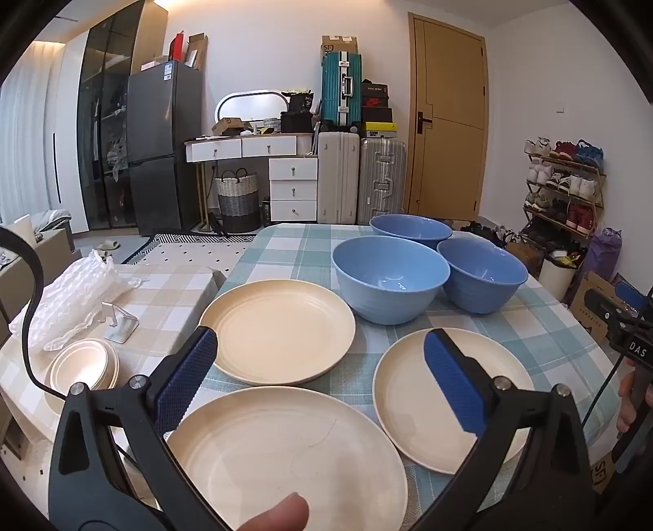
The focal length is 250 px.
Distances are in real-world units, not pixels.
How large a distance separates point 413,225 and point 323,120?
72.65 inches

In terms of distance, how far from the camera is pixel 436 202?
2.929m

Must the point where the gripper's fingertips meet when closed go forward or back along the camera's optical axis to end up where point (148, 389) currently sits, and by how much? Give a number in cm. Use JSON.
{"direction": "back", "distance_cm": 7.3}

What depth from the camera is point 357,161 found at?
2.133 m

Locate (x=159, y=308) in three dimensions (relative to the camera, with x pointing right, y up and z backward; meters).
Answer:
(-0.446, -0.146, -0.585)

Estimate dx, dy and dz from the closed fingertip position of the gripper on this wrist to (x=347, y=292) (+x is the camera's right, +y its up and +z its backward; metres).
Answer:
(0.042, -0.021, -0.255)

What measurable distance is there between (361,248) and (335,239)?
291 mm

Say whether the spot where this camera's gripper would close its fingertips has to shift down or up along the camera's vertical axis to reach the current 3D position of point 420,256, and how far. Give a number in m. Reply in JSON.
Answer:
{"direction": "up", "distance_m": 0.034}

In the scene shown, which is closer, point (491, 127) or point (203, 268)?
point (203, 268)

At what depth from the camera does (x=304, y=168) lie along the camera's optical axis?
214.3 cm

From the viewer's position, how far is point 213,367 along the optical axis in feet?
1.040

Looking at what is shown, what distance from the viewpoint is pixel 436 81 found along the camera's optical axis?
2.269 meters

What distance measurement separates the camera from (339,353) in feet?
1.065

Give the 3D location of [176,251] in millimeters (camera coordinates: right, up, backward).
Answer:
(-1268, 39, -1958)

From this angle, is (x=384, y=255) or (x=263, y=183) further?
(x=263, y=183)

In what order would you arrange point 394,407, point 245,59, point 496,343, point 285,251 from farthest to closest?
point 245,59, point 285,251, point 496,343, point 394,407

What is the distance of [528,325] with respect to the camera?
0.383m

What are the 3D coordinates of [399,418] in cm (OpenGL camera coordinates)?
(8.9, -18.2, -22.9)

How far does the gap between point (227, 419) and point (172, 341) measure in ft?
1.128

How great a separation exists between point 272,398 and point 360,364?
14.4 cm

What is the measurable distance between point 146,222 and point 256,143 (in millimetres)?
1469

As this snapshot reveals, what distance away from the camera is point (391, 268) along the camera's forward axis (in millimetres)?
501

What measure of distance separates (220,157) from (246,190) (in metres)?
0.396

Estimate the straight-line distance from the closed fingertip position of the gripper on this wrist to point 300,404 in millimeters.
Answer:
187

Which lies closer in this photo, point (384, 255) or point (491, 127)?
point (384, 255)

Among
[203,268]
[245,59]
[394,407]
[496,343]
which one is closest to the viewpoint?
[394,407]

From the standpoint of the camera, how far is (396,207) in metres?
2.290
